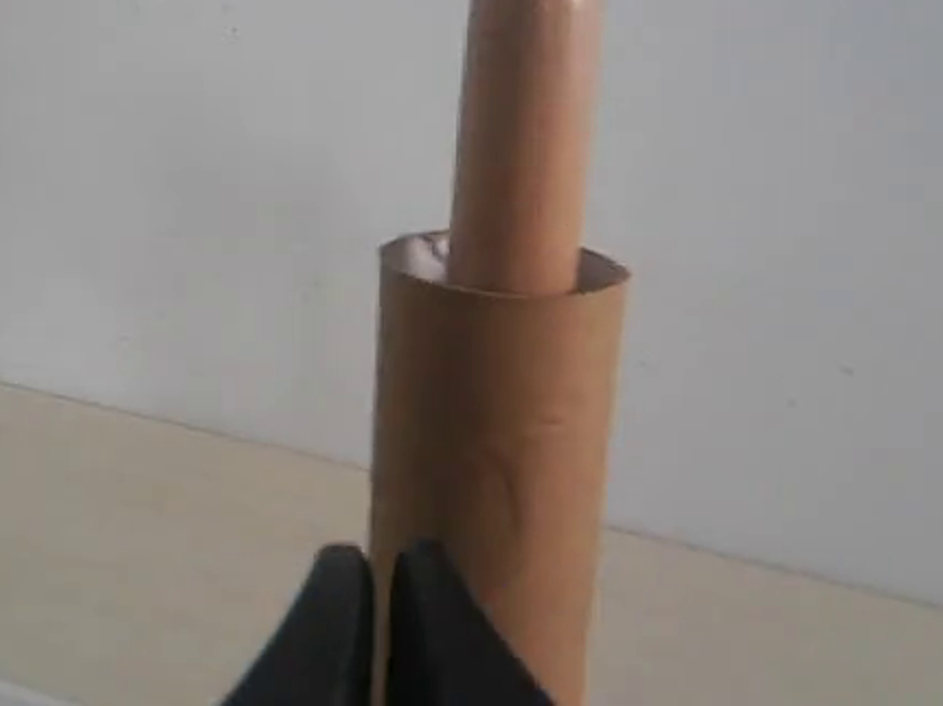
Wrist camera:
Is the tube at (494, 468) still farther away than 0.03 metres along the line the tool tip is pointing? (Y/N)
Y.
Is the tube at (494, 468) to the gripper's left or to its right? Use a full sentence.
With the gripper as reference, the tube at (494, 468) sits to the right.
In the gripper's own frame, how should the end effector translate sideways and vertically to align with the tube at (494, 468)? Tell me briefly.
Move 0.020 metres to the right and 0.021 metres down.
